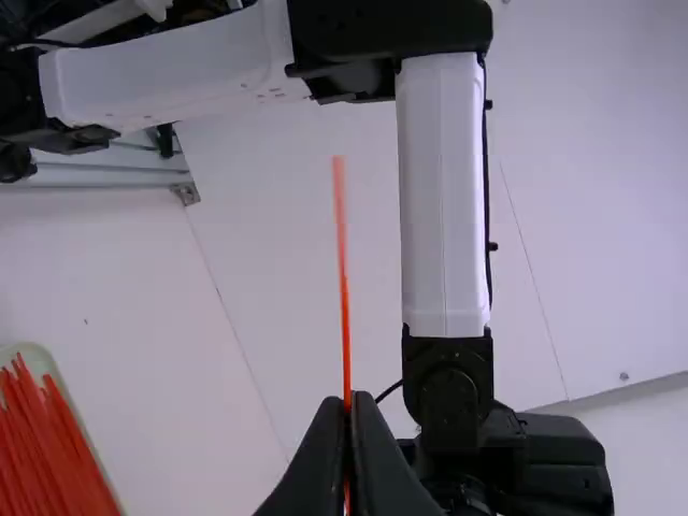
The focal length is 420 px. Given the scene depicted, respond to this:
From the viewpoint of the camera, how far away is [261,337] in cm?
87.3

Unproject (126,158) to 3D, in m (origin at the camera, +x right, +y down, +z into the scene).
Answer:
(-0.334, -0.159, 0.638)

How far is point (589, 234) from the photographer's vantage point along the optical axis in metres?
0.77

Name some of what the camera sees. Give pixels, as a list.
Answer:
- strap (342, 280)

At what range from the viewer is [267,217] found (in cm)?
82.5

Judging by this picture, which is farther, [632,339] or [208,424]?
[632,339]

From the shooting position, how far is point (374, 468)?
62mm

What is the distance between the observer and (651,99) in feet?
2.36

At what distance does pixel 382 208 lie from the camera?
79.8 centimetres

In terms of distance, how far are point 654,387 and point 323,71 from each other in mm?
893

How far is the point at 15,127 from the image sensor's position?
31.2 centimetres

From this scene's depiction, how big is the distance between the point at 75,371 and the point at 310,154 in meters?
0.52

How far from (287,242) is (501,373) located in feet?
1.62

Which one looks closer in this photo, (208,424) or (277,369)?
(208,424)

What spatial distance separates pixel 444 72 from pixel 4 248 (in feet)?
1.54

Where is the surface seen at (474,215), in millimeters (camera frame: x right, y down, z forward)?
(81, -30, 264)

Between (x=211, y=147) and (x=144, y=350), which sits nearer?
(x=144, y=350)

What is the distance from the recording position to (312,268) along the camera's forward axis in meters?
0.84
